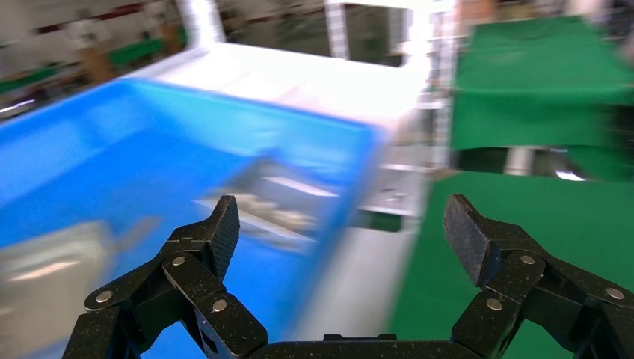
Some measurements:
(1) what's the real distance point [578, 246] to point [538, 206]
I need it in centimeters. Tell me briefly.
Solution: From point [578, 246] to point [538, 206] it is 12.0 cm.
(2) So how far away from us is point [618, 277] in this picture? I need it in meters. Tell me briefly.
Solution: From the lens, point [618, 277] is about 0.521 m away.
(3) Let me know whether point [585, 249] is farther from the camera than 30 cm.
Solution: yes
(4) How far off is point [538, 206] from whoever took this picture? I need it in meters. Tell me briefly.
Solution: Point [538, 206] has a depth from the camera of 0.683 m.
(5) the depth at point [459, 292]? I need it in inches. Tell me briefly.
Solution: The camera is separated from point [459, 292] by 21.3 in.
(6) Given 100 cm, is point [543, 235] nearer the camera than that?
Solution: yes
